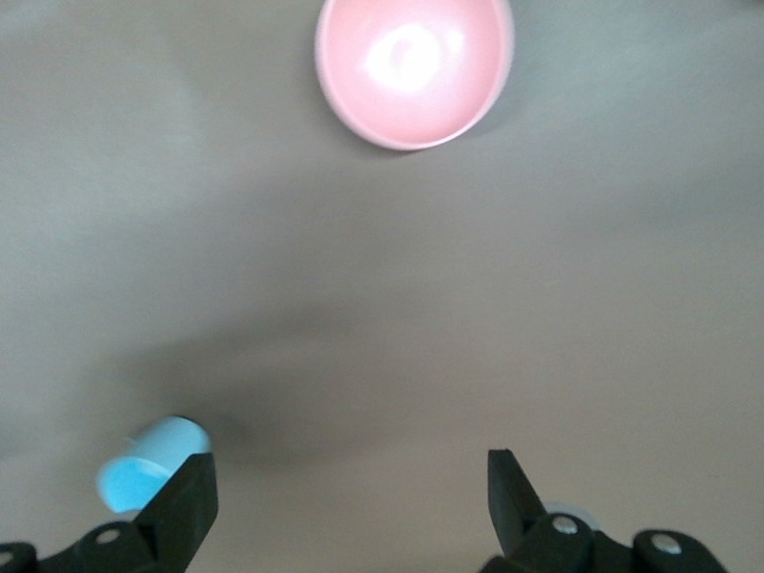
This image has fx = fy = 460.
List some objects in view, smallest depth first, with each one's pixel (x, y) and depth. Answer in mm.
pink bowl: [401, 74], 368 mm
blue plastic cup: [129, 481], 419 mm

